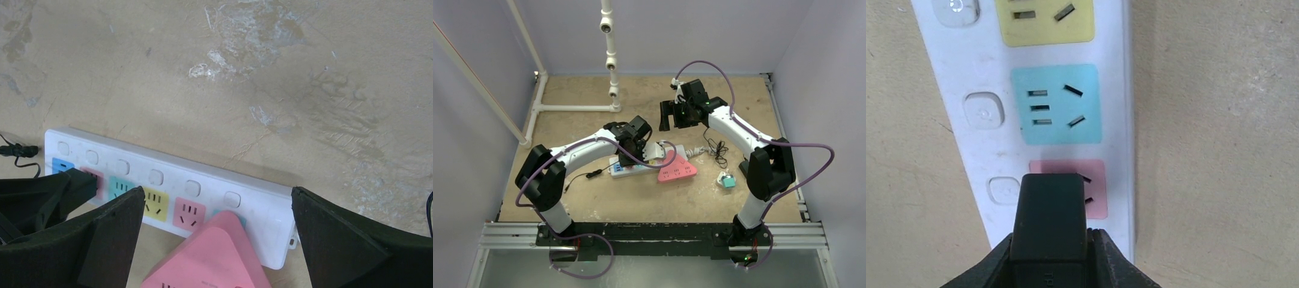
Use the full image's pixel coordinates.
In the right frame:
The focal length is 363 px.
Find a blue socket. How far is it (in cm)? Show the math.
Location: (1055, 102)
Edge pixels: (1017, 106), (1100, 103)
Size in the image = sqrt((1100 - 1017)^2 + (106 - 103)^2) = 83 px
True size: about 3.4 cm
Depth = focal length * true size / size in the image = 363 * 3.4 / 83 = 14.9 cm
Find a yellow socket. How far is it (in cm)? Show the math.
Location: (1041, 2)
Edge pixels: (996, 8), (1093, 2)
Size in the image = sqrt((1093 - 996)^2 + (8 - 2)^2) = 97 px
True size: about 3.4 cm
Depth = focal length * true size / size in the image = 363 * 3.4 / 97 = 12.7 cm
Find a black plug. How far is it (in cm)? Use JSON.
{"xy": [1050, 248], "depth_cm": 11.4}
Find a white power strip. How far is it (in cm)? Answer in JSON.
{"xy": [970, 70], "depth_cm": 14.0}
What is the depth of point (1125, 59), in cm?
13.2
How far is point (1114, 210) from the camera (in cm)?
17.2
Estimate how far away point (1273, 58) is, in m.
0.152
